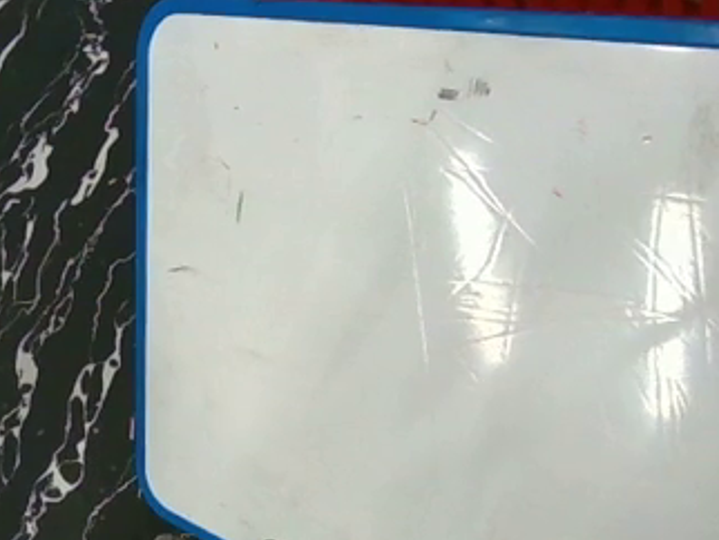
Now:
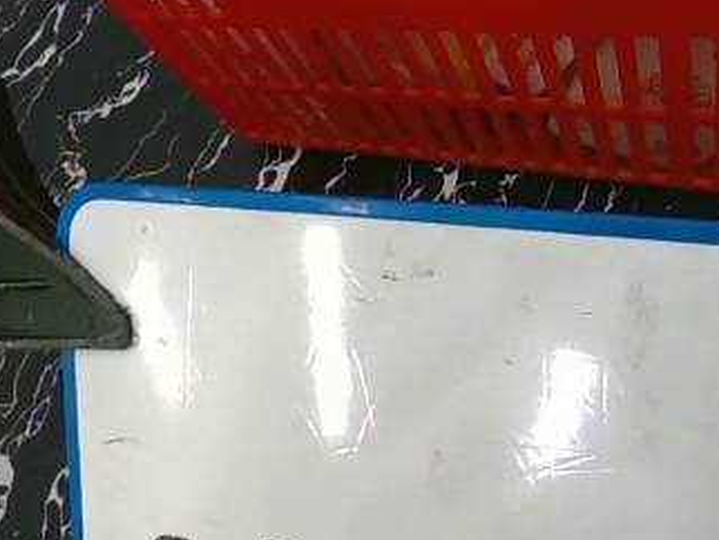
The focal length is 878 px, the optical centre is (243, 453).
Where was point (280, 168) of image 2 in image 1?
hidden
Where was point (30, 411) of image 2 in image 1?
[53, 307]
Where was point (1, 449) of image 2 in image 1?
[24, 347]
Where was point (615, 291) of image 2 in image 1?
[676, 119]
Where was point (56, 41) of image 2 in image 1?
out of view
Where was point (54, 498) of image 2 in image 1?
[78, 395]
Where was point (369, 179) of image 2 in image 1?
hidden
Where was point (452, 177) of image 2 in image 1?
hidden
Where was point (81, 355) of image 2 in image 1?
moved
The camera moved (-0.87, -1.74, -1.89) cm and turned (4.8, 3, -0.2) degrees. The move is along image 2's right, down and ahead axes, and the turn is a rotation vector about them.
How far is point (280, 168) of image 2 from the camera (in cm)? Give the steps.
In image 1: hidden, so can't triangulate
Depth ≈ 50.0 cm
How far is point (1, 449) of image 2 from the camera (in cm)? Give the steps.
In image 1: (24, 347)
Lens distortion: small
Without the rotation = (24, 347) rotated by (-4.8, -3, 0.2) degrees = (-24, 419)
Shift in y = 419 − 449 = -30 px
Pixels from centre = 419 − 453 = -34 px
Depth = (focal length × move down − pixels from centre × move ahead) ÷ shift = (878 × (-1.74) − (-34) × (-1.89)) ÷ (-30) = (-1527.72 − 64.26) ÷ (-30) = -1591.98 ÷ (-30) = 53.1 cm
